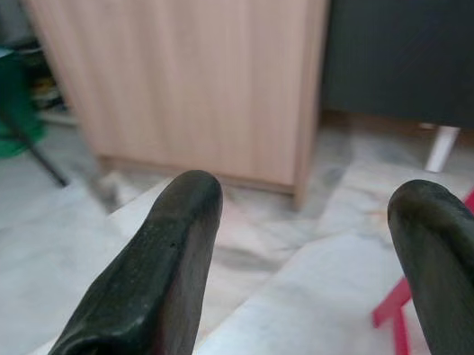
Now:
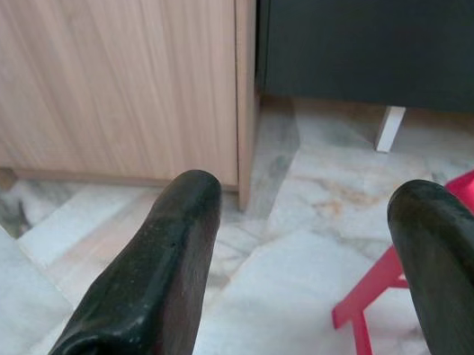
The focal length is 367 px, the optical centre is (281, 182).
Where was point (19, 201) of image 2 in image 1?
[112, 186]
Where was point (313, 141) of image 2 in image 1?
[366, 158]
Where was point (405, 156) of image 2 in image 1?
[454, 178]
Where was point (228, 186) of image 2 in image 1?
[285, 187]
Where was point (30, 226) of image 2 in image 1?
[119, 205]
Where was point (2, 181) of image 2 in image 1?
[103, 168]
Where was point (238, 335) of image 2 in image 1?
[286, 314]
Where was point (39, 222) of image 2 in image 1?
[126, 203]
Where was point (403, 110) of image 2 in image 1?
[455, 131]
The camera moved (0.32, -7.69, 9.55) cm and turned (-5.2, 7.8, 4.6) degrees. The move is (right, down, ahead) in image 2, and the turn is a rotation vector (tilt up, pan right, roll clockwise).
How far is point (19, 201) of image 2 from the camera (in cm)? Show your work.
Same point in image 1: (112, 186)
Lens distortion: small
With the camera's turn undone = (112, 186) rotated by (5.2, -7.8, -4.6) degrees = (46, 168)
Parallax in y = 168 − 201 = -33 px
Pixels from centre = 168 − 182 = -14 px
Depth = (focal length × move down − pixels from centre × move ahead) ÷ parallax = (367 × (-7.69) − (-14) × 9.55) ÷ (-33) = (-2822.23 − (-133.7)) ÷ (-33) = -2688.53 ÷ (-33) = 81.5 cm
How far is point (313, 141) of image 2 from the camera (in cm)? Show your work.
Same point in image 1: (366, 158)
Lens distortion: small
With the camera's turn undone = (366, 158) rotated by (5.2, -7.8, -4.6) degrees = (312, 120)
Parallax in y = 120 − 141 = -21 px
Pixels from centre = 120 − 182 = -62 px
Depth = (focal length × move down − pixels from centre × move ahead) ÷ parallax = (367 × (-7.69) − (-62) × 9.55) ÷ (-21) = (-2822.23 − (-592.1)) ÷ (-21) = -2230.13 ÷ (-21) = 106.2 cm
